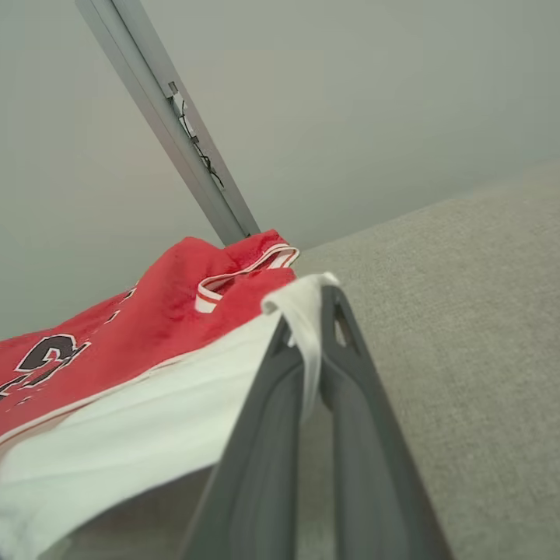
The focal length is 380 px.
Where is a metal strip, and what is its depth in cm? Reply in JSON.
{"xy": [168, 117], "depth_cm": 50.6}
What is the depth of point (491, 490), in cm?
12.8
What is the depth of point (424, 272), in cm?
23.2
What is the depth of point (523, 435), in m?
0.139
